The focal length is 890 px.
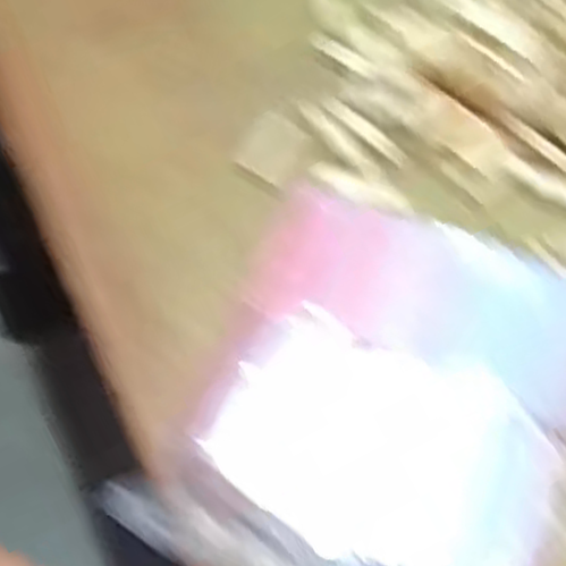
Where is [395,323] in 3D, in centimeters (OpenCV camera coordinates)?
(5.0, 1.8, 39.5)

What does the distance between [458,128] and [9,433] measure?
945 mm

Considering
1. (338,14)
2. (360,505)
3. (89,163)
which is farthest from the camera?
(338,14)

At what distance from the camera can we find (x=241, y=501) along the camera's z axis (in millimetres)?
358

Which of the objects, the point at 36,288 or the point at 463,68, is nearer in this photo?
the point at 463,68

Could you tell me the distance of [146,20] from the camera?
530 millimetres

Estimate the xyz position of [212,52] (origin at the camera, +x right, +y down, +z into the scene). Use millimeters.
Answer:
(-40, -130, 516)

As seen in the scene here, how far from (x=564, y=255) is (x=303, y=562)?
0.665 feet

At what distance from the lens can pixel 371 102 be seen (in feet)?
1.626

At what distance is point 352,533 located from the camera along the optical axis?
361mm

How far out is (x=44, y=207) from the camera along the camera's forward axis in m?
0.458

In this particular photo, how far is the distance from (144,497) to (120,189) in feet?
0.566

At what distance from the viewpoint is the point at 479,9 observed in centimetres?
52.2

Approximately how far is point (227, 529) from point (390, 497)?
7.1 cm

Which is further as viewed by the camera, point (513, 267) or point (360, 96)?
point (360, 96)

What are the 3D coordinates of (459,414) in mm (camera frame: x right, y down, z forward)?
(78, 58, 384)

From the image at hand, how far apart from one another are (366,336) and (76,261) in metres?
0.153

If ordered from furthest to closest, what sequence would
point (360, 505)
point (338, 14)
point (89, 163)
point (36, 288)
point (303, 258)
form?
point (36, 288) > point (338, 14) > point (89, 163) > point (303, 258) > point (360, 505)

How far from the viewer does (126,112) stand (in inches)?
19.13

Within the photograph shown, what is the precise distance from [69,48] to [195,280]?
0.168 m

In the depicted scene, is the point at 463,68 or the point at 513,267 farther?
the point at 463,68

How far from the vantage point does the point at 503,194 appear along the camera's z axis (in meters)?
0.463

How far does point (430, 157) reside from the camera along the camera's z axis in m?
0.475
